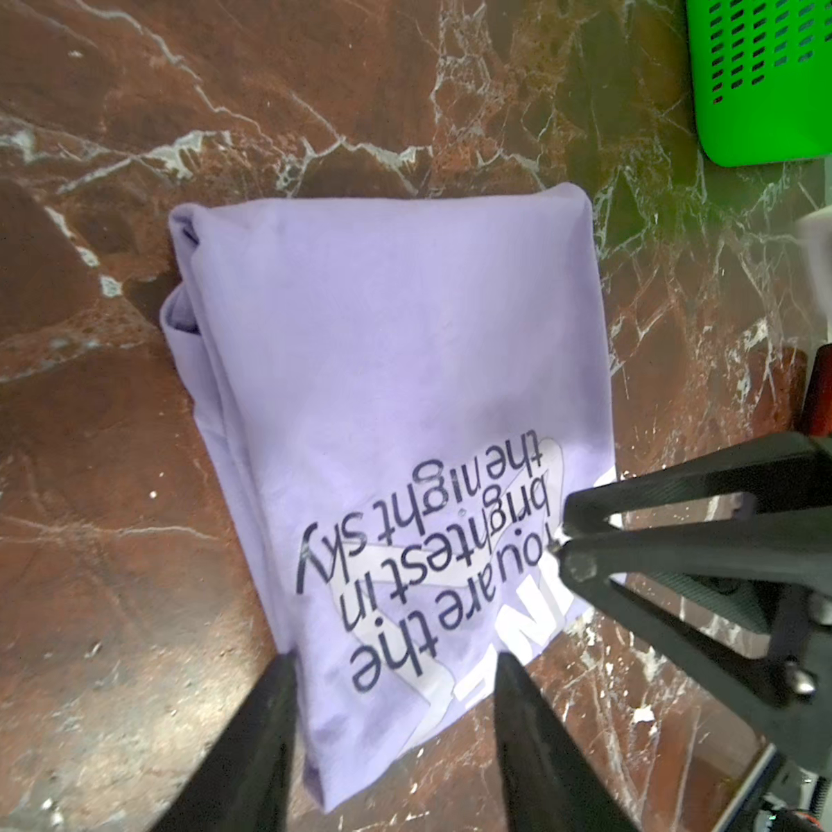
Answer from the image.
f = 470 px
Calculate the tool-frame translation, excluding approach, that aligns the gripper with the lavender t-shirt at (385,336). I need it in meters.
Go 0.001 m left and 0.034 m up.
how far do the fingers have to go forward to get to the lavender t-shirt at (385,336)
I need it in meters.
About 0.104 m.
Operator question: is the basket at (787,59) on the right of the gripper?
yes
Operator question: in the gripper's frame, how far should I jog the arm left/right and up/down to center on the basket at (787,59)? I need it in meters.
It's 0.231 m right and 0.138 m up in the gripper's frame.
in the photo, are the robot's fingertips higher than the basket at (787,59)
No.
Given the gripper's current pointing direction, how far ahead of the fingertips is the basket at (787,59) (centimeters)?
Something like 26.3 cm.
